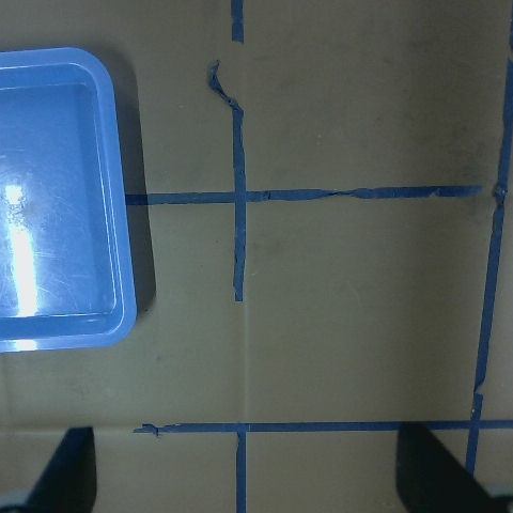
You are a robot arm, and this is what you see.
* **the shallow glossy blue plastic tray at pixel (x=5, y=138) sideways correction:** left: 0.20 meters
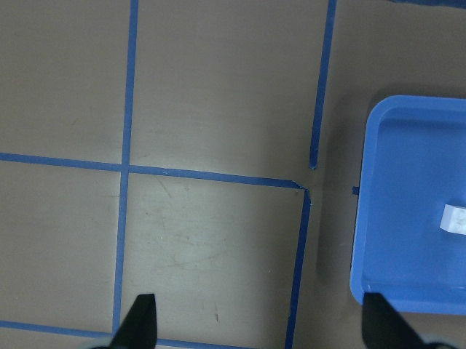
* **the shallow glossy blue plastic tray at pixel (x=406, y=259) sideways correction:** right: 0.22 meters
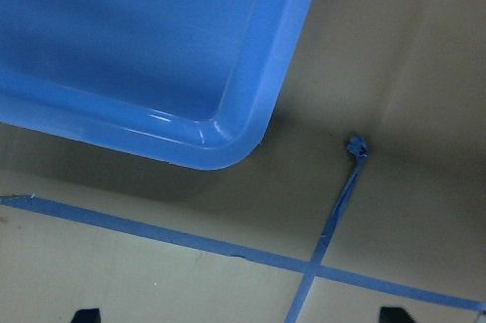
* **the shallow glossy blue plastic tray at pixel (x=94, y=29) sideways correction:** left: 0.08 meters
